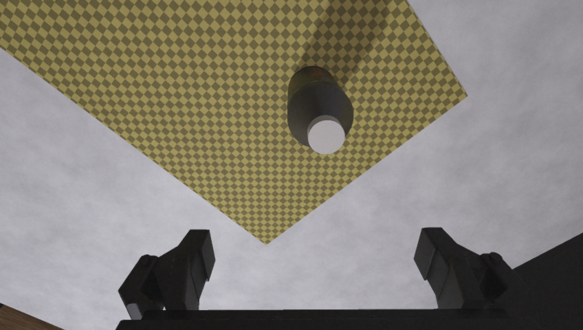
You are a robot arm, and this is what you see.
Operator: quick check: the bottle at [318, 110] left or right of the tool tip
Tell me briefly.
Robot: Right, judging by the image.
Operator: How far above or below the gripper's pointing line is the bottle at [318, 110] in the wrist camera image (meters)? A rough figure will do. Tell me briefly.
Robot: Around 0.03 metres up, I think.
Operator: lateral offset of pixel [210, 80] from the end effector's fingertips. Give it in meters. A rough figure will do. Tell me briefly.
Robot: 0.12 metres to the left, approximately.
